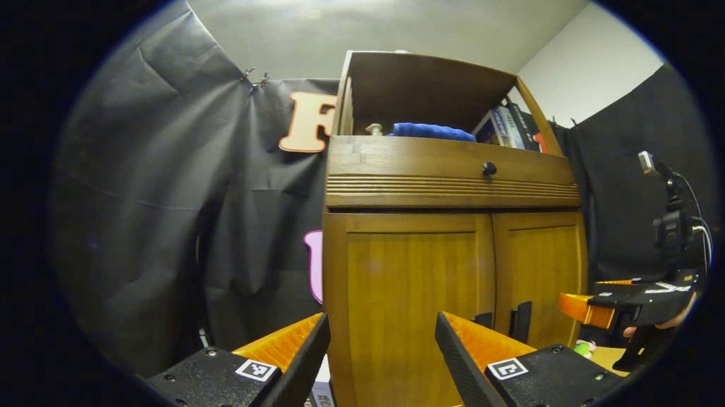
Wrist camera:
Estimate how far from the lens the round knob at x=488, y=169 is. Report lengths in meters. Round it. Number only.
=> 0.34
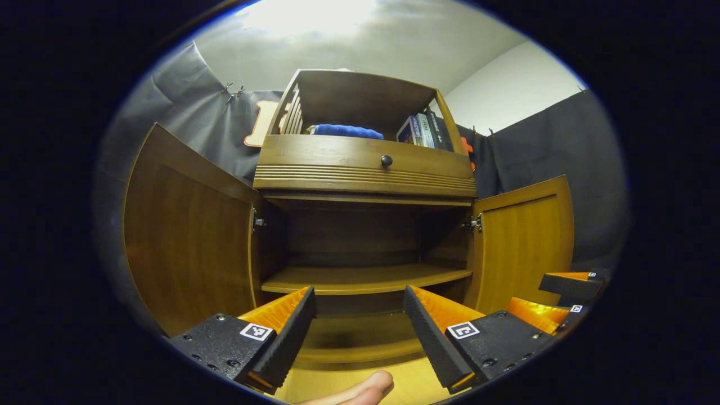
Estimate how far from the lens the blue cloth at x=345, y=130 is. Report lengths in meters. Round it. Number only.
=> 0.40
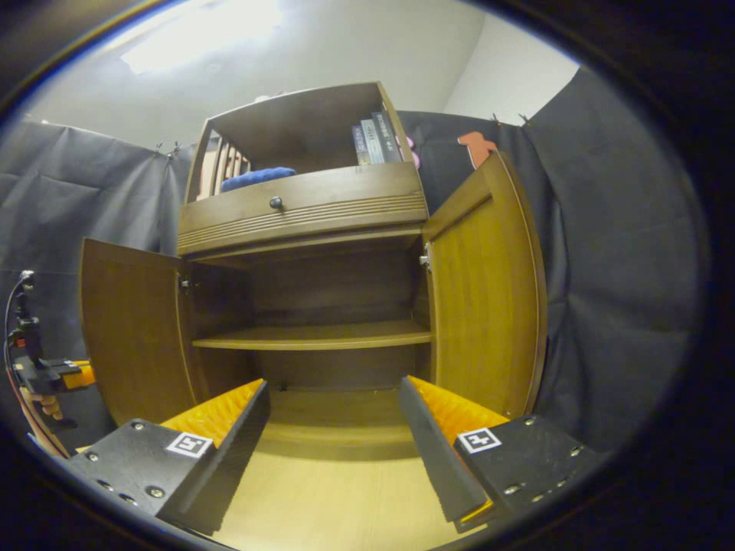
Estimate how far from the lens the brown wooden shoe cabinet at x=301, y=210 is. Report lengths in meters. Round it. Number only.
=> 0.46
